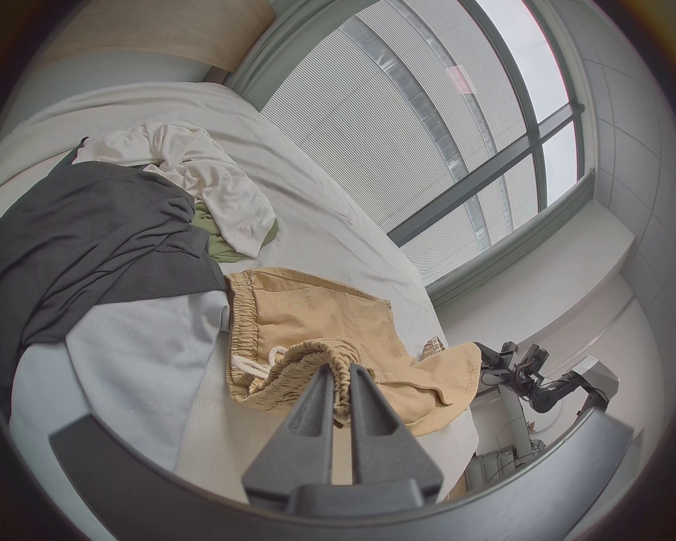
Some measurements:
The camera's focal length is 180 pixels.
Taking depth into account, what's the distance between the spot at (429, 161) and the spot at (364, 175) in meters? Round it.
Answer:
Somewhere around 0.49 meters.
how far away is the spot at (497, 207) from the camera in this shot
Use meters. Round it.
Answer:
Maybe 1.24 meters.
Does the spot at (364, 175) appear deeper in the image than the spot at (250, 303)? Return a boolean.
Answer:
True
